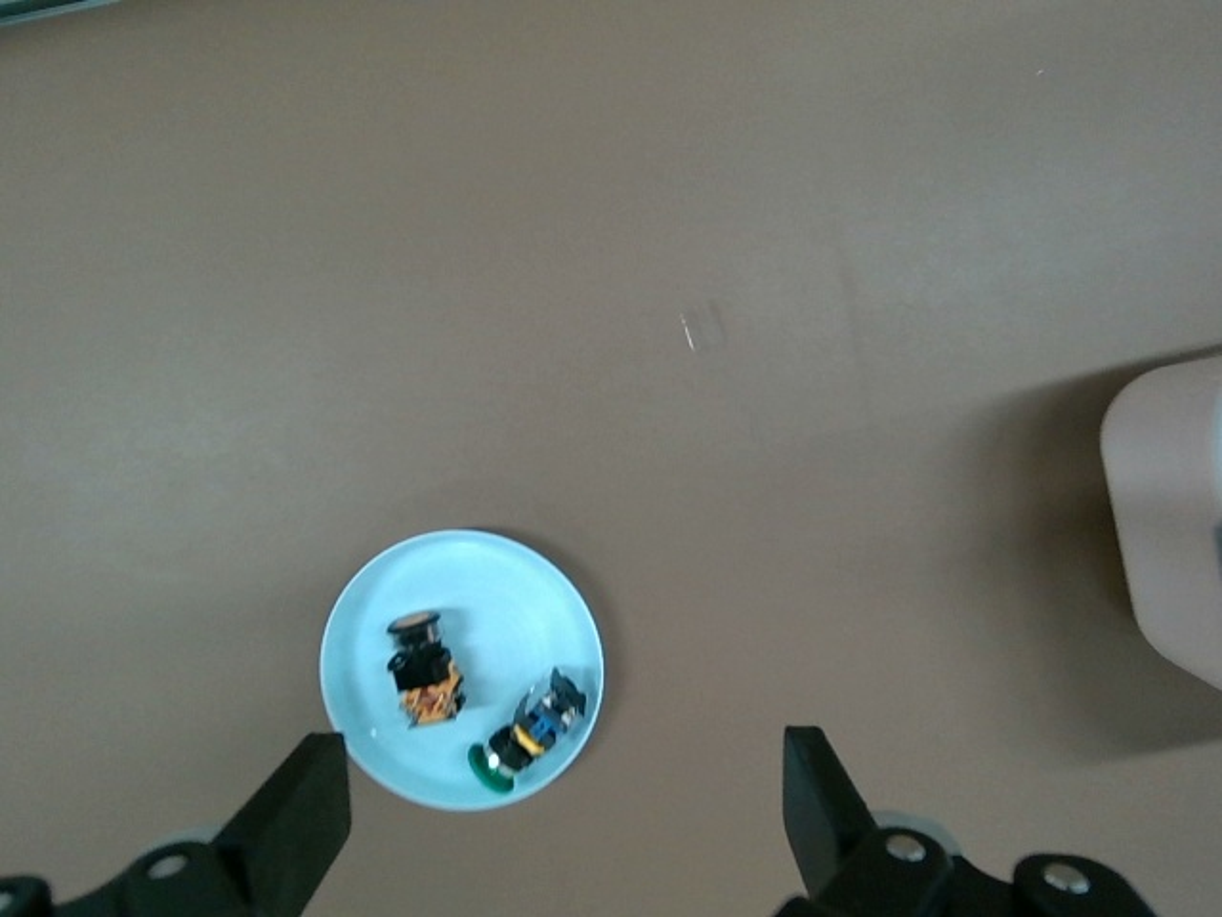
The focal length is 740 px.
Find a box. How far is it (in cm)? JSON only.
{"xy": [1175, 516], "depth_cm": 38.7}
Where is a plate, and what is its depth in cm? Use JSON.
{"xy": [478, 589], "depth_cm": 48.7}
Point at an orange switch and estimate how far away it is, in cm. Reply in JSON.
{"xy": [424, 673], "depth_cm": 46.2}
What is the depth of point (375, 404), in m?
0.484
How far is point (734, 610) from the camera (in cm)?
48.8
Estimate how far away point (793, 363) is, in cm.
47.6
